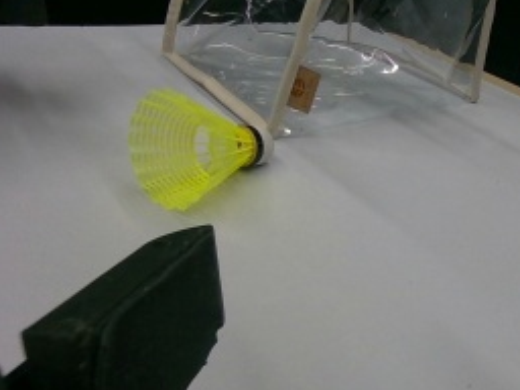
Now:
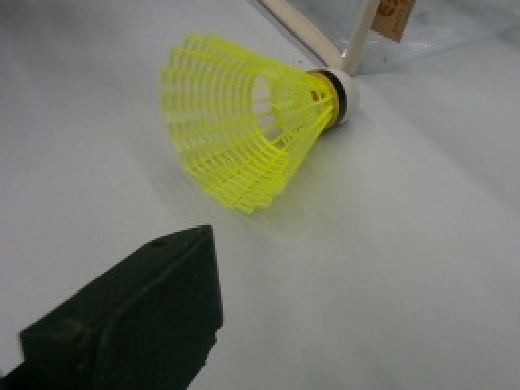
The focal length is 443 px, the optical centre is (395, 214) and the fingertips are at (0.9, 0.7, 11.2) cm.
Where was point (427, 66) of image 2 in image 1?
[334, 133]
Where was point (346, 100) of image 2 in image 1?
[263, 145]
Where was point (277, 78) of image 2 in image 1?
[214, 129]
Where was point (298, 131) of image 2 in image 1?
[226, 165]
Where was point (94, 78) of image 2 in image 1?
[76, 137]
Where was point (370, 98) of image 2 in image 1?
[286, 150]
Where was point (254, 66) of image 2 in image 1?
[197, 117]
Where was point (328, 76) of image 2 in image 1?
[250, 128]
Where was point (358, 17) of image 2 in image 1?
[277, 95]
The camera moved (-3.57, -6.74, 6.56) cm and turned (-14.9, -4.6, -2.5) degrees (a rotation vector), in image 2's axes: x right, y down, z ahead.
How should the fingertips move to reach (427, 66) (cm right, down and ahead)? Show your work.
Match in image 1: (334, 133)
Lens distortion: small
With the camera's turn undone = (334, 133) rotated by (14.9, 4.6, 2.5) degrees = (373, 4)
Parallax in y = 4 - 66 = -62 px
Pixels from centre = 4 - 214 = -210 px
Depth = (focal length · move down - pixels from centre · move ahead) / parallax = (443 · (-6.74) - (-210) · 6.56) / (-62) = (-2985.82 - (-1377.6)) / (-62) = -1608.22 / (-62) = 25.9 cm
Right of the camera = (x - centre x) · depth / focal length = (427 - 395) · 25.9 / 443 = 1.9 cm
Down from the camera = (y - centre y) · depth / focal length = (66 - 214) · 25.9 / 443 = -8.7 cm
From the fingertips = (right, down, depth) - fingertips = (1.9, -8.7, 25.9) - (0.9, 0.7, 11.2) = (1.0, -9.4, 14.7) cm
Would the fingertips close on that exact spot? no
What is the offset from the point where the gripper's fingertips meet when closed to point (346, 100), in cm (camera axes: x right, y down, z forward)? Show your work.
Match in image 1: (263, 145)
Lens distortion: small
With the camera's turn undone = (263, 145) rotated by (14.9, 4.6, 2.5) degrees = (298, 16)
Parallax in y = 16 - 100 = -84 px
Pixels from centre = 16 - 214 = -198 px
Depth = (focal length · move down - pixels from centre · move ahead) / parallax = (443 · (-6.74) - (-198) · 6.56) / (-84) = (-2985.82 - (-1298.88)) / (-84) = -1686.94 / (-84) = 20.1 cm
Right of the camera = (x - centre x) · depth / focal length = (346 - 395) · 20.1 / 443 = -2.2 cm
Down from the camera = (y - centre y) · depth / focal length = (100 - 214) · 20.1 / 443 = -5.2 cm
From the fingertips = (right, down, depth) - fingertips = (-2.2, -5.2, 20.1) - (0.9, 0.7, 11.2) = (-3.1, -5.9, 8.9) cm
Would the fingertips close on that exact spot? no
